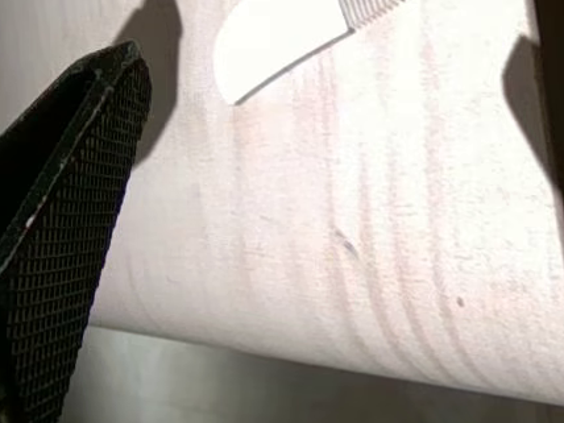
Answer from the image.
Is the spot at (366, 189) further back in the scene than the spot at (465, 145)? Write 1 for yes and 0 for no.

1

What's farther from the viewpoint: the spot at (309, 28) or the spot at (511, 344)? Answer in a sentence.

Depth comparison of the spot at (309, 28) and the spot at (511, 344): the farther is the spot at (309, 28).

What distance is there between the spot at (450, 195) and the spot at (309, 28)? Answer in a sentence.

The direct distance between the spot at (450, 195) and the spot at (309, 28) works out to 2.4 in.

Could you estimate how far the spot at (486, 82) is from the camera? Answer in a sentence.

From the viewpoint of this photo, the spot at (486, 82) is 6.5 in away.

